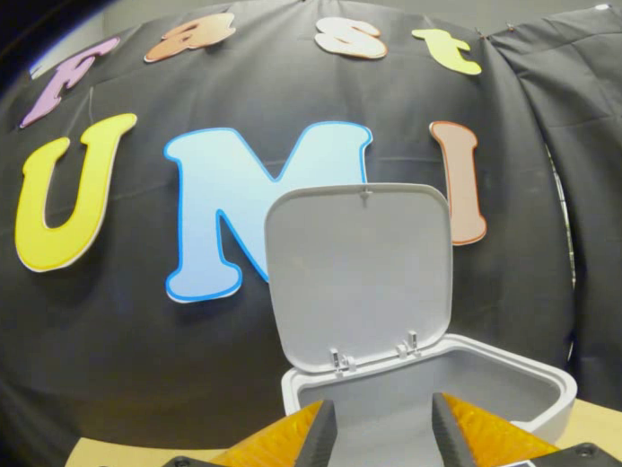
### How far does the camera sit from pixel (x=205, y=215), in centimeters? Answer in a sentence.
The depth of pixel (x=205, y=215) is 46.1 cm.

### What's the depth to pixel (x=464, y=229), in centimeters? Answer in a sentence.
Looking through the camera, pixel (x=464, y=229) is about 54.6 cm away.

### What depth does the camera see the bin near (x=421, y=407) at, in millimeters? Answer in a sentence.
The distance from the camera to the bin near (x=421, y=407) is 272 mm.

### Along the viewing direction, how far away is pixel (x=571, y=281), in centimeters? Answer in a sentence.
Pixel (x=571, y=281) lies at roughly 48.1 cm from the camera.

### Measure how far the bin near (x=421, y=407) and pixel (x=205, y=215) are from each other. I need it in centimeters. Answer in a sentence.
Going straight from the bin near (x=421, y=407) to pixel (x=205, y=215) covers 45.3 cm.

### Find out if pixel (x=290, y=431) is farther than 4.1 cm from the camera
yes

